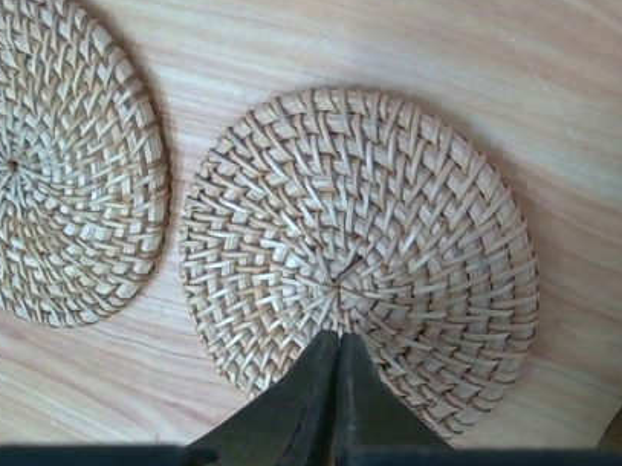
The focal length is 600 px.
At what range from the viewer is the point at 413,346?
147mm

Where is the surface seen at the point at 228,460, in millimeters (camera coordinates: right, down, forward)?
(-10, 28, 72)

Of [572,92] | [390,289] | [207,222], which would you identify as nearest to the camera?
[572,92]

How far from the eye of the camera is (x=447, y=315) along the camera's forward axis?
14.2cm

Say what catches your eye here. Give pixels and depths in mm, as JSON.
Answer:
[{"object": "woven coaster", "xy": [384, 213], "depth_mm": 144}]

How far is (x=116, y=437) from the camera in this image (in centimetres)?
21.1

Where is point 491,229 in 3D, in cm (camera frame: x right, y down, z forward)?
(4.1, -0.1, 13.3)

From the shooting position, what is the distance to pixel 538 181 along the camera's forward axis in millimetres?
132

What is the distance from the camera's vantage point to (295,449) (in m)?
0.076

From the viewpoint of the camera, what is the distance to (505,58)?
130mm

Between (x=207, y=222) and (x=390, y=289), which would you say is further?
(x=207, y=222)

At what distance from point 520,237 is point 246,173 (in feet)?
0.234

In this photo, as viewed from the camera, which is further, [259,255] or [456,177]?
[259,255]

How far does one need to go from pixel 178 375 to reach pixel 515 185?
121 millimetres

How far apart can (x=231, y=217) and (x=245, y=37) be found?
47 millimetres

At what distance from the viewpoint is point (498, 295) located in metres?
0.135

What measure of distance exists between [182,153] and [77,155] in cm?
3.4

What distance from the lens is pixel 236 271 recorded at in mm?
167
